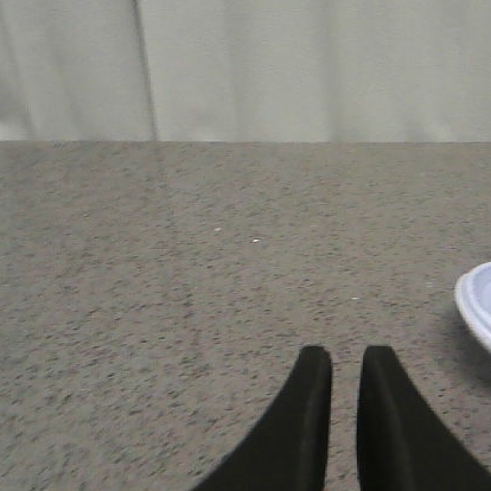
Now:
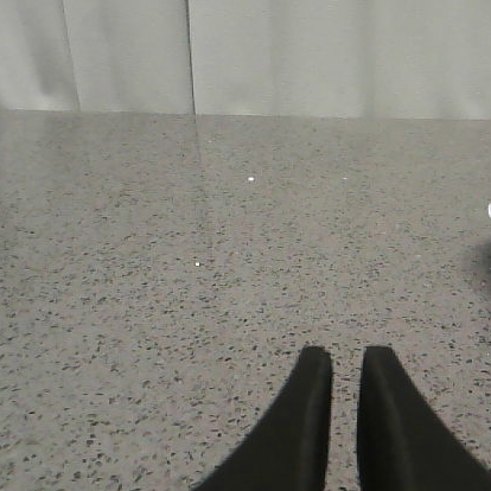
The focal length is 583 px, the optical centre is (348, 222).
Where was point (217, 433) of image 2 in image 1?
out of view
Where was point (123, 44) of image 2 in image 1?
[79, 72]
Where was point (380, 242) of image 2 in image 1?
[350, 311]
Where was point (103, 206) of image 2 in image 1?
[65, 271]
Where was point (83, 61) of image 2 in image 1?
[37, 89]
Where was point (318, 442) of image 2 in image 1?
on the gripper
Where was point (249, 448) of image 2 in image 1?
on the gripper
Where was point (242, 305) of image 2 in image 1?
[211, 403]
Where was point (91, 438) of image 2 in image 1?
out of view
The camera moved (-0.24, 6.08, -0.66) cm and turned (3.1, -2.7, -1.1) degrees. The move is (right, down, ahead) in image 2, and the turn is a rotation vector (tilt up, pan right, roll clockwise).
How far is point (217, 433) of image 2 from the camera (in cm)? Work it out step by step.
Same point in image 1: out of view, so can't triangulate
Estimated depth ≈ 21.4 cm
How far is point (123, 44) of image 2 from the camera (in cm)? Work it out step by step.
Same point in image 1: (79, 72)
Lens distortion: small
With the camera's turn undone = (79, 72) rotated by (-3.1, 2.7, 1.1) degrees = (117, 103)
Disparity in y = 103 − 44 = 59 px
Pixels from centre = 103 − 222 = -119 px
Depth = (focal length × move down − pixels from centre × move ahead) / disparity = (583 × 6.08 − (-119) × (-0.66)) / 59 = (3544.64 − 78.54) / 59 = 3466.1 / 59 = 58.7 cm
